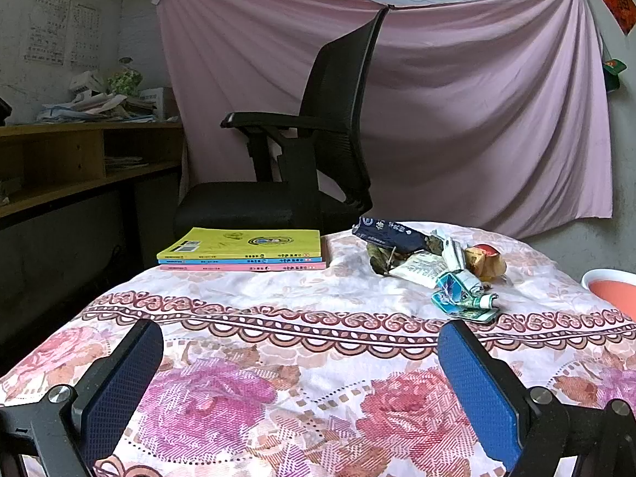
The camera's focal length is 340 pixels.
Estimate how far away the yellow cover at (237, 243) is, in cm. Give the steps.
Real size ≈ 20.2 cm
Edges: (173, 244), (319, 242)
Size in pixels = √((319 − 173)² + (244 − 242)²) = 146 px
Depth = focal length × real size / size in pixels = 340 × 20.2 / 146 = 47.0 cm
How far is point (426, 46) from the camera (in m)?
1.017
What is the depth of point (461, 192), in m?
1.154
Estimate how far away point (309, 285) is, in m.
0.337
